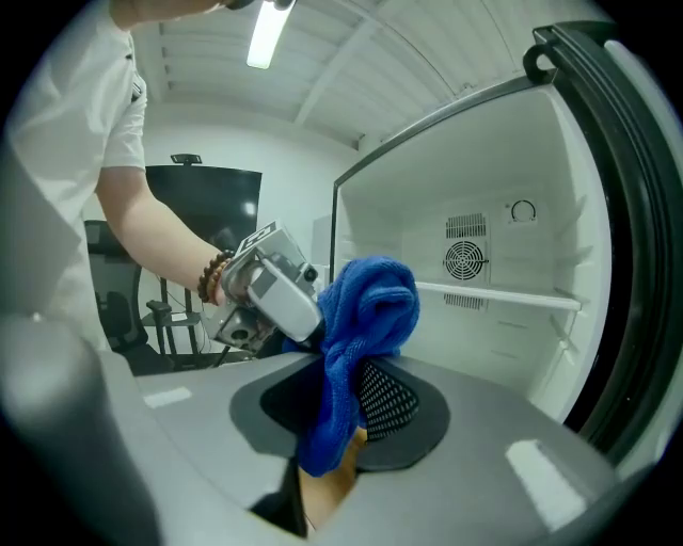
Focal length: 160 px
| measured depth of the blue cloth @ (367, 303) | 3 inches |
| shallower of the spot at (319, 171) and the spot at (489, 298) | The spot at (489, 298) |
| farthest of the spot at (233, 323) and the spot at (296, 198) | The spot at (296, 198) |
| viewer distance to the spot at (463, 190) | 10 inches |
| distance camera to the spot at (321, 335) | 4 inches |
